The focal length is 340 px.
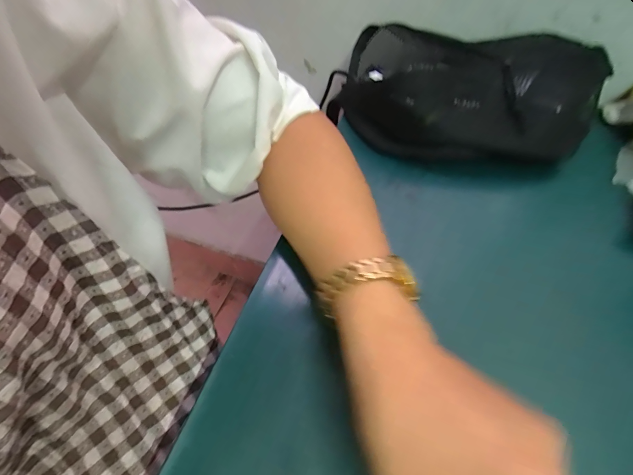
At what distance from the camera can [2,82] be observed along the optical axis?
0.468 ft

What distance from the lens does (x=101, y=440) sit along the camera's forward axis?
24.0cm

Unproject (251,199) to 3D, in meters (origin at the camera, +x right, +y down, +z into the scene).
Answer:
(-0.167, -0.097, 0.861)

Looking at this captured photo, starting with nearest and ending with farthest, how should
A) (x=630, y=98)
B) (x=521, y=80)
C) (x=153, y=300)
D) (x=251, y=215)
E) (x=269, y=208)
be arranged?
1. (x=153, y=300)
2. (x=269, y=208)
3. (x=521, y=80)
4. (x=630, y=98)
5. (x=251, y=215)

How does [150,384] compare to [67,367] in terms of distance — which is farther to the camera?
[150,384]

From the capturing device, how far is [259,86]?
239 millimetres

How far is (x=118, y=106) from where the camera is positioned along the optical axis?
0.648ft

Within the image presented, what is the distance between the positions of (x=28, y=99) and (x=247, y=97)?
12.4cm

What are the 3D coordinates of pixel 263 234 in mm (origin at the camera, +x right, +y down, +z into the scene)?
(-154, -7, 988)

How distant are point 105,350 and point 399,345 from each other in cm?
20.3

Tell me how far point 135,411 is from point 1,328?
0.13 m

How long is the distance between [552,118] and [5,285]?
0.39 metres

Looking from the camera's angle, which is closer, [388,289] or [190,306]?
[388,289]

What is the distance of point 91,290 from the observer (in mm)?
212

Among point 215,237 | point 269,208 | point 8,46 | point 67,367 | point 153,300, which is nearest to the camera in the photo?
point 8,46

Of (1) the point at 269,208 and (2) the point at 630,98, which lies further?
(2) the point at 630,98

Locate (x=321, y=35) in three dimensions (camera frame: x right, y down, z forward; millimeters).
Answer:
(8, -295, 490)

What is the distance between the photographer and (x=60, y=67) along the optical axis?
15.8 cm

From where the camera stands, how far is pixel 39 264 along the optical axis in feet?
0.55

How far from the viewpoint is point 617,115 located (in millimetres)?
350

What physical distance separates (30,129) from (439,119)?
1.015ft

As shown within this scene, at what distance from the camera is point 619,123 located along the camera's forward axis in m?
0.34

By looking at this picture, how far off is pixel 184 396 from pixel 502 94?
386 millimetres
